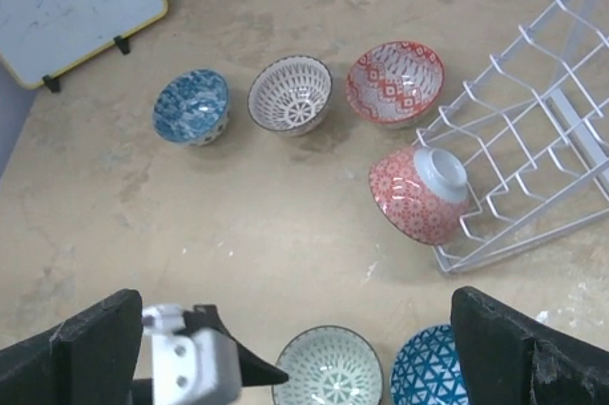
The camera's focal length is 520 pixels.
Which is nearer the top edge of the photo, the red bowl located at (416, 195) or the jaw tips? the red bowl located at (416, 195)
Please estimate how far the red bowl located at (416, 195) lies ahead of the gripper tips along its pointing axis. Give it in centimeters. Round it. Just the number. 27
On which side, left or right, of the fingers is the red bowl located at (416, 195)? right
